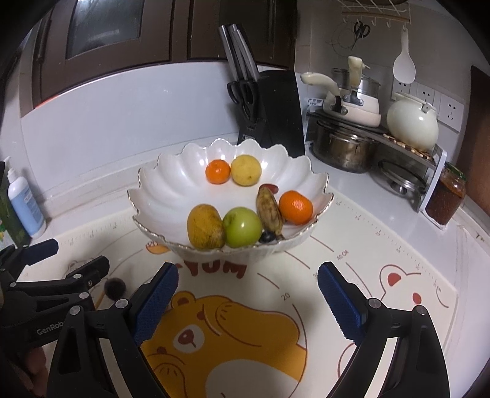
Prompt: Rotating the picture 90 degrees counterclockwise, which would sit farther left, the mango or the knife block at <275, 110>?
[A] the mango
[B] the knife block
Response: B

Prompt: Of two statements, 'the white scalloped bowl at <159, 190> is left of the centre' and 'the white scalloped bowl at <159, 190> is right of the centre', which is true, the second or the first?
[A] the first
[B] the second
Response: A

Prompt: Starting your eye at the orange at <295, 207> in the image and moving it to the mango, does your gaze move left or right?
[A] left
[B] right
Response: A

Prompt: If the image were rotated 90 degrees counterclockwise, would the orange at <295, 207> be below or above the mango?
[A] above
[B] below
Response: A

